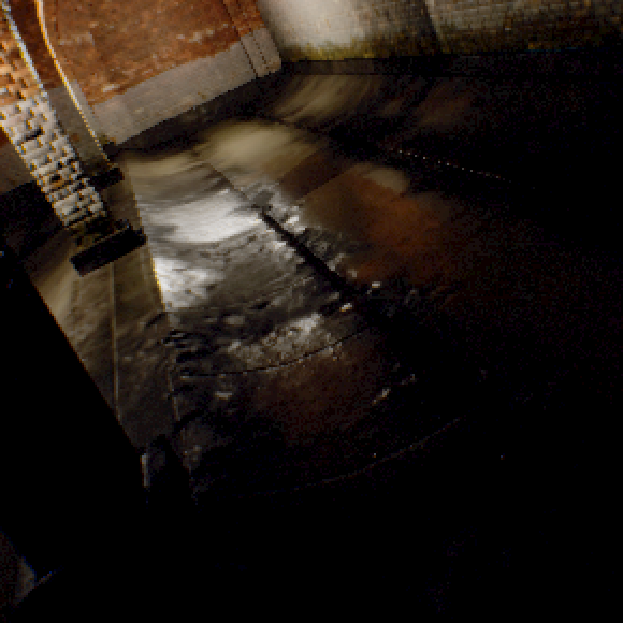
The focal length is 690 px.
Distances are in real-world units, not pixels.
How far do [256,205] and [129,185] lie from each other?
360cm

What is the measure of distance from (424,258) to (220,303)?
1.65 m

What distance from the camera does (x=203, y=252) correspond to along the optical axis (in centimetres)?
712

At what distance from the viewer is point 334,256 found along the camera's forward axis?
20.3ft

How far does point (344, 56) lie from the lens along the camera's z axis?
40.1 feet

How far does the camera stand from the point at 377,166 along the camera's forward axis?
8012 mm

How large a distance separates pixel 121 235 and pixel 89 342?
2060 mm

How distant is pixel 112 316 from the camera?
5826mm

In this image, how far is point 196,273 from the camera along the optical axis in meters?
6.43

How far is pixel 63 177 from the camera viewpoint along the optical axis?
278 inches

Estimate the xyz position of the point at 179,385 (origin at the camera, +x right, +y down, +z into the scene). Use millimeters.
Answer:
(-746, 392, 4227)

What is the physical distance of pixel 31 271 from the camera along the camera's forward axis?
33.5 feet

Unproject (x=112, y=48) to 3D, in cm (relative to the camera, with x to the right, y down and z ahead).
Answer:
(-467, -624, 1588)

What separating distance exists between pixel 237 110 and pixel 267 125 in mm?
3740

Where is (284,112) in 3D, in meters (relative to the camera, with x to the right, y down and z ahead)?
(-0.53, -3.99, 13.37)

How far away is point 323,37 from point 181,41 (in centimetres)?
501

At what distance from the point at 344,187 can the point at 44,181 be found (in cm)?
314

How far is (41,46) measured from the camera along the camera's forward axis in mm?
10906
